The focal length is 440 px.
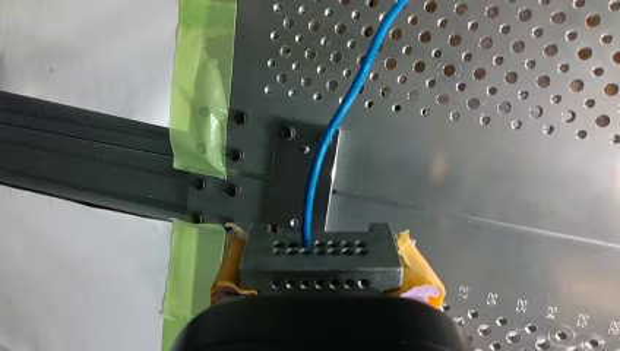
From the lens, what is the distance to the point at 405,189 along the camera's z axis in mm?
325

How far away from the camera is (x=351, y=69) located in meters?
0.32

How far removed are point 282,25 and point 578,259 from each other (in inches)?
10.48

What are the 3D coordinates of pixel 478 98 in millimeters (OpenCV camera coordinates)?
(114, -61, 301)

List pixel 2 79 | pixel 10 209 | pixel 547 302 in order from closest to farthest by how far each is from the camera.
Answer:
pixel 547 302
pixel 2 79
pixel 10 209

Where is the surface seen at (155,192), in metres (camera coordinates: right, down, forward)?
(-0.140, 0.004, 0.395)

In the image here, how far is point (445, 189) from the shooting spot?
0.32m

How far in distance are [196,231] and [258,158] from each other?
8.7 cm

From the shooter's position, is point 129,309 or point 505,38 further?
point 129,309

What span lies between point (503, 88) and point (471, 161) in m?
0.05

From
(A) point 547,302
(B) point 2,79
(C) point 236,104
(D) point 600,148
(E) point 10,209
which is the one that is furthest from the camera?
(E) point 10,209

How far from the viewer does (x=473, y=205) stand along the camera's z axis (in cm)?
31.3

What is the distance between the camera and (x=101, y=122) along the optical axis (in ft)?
1.28

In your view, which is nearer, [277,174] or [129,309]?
[277,174]

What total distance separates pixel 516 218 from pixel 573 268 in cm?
5.0

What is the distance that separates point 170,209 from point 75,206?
0.324 feet

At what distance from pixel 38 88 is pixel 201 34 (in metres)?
0.17

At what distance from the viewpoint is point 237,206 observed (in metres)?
0.36

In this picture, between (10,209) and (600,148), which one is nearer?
(600,148)

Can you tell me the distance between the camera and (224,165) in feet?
1.19

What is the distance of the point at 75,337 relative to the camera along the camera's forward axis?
44.2cm

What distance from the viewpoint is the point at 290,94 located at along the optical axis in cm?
33.9

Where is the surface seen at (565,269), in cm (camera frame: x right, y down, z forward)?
(17.3, 5.6, 30.3)
